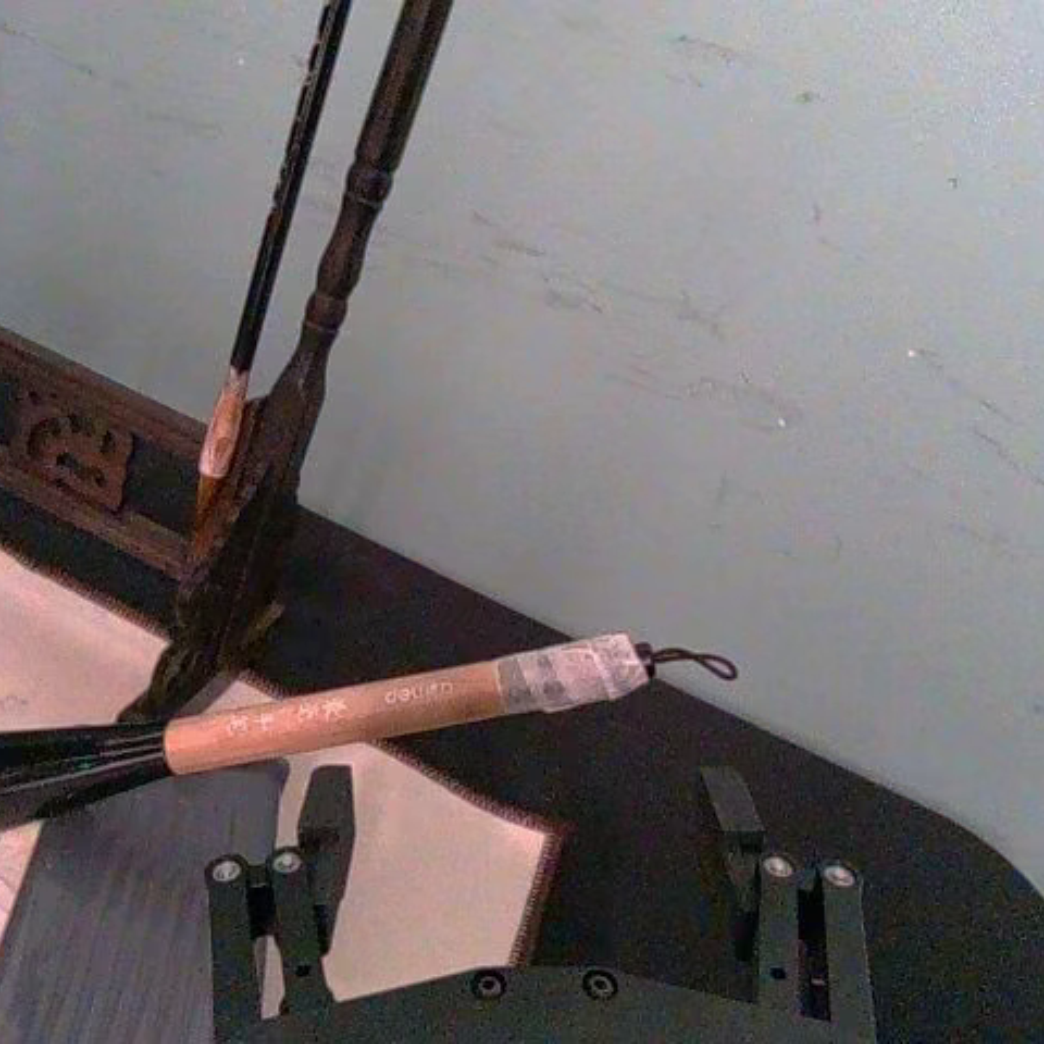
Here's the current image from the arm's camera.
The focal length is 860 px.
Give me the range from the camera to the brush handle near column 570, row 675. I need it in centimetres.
About 19.7 centimetres.
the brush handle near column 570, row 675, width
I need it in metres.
About 0.012 metres.
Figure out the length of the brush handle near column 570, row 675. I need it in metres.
About 0.114 metres.
